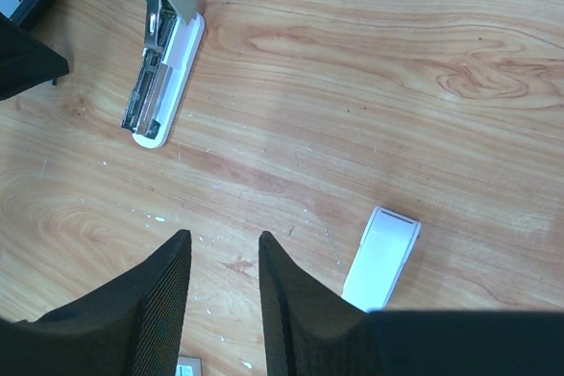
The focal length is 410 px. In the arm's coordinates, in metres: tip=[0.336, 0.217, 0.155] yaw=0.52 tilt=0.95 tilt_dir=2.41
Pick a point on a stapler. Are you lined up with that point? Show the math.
Stapler: at (174, 21)
Spot straight below the gripper: (315, 218)
Gap right in the picture ~ -0.087 m
Gap up in the picture ~ 0.133 m
Picture right, in the arm's axes = (cos(yaw), sin(yaw)) = (cos(0.52), sin(0.52)) = (0.868, 0.497)
Picture up, in the arm's axes = (-sin(yaw), cos(yaw)) = (-0.497, 0.868)
Move = gap right * picture right + gap up * picture up = -0.087 * (0.868, 0.497) + 0.133 * (-0.497, 0.868) = (-0.142, 0.072) m
Goal = tip + move = (0.336, 0.217) + (-0.142, 0.072) = (0.194, 0.289) m
Length of the move = sqrt((-0.142)**2 + 0.072**2) = 0.159 m
Lined up (within 0.02 m)? 0.159 >= 0.02, so no
